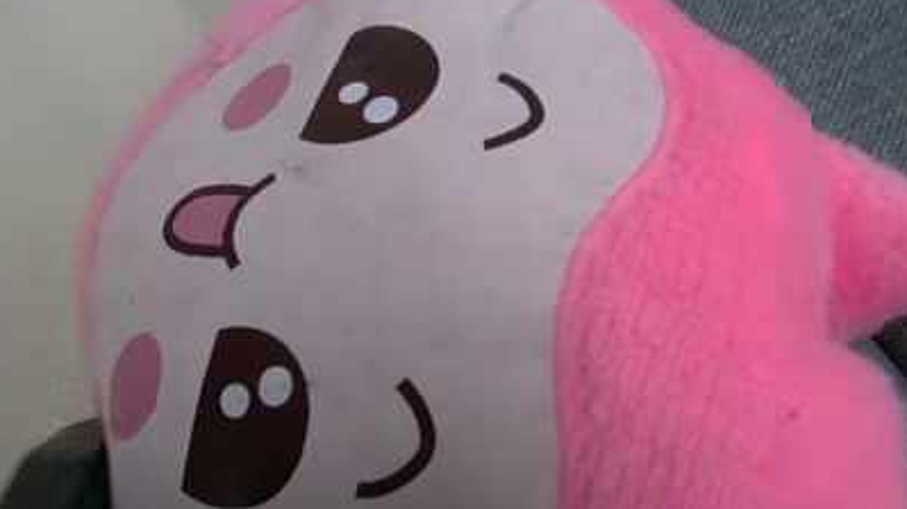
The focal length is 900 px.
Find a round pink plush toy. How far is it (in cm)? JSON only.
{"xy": [512, 471], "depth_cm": 6.2}
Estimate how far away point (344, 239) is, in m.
0.074
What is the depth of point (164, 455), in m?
0.076
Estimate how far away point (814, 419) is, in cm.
6.3
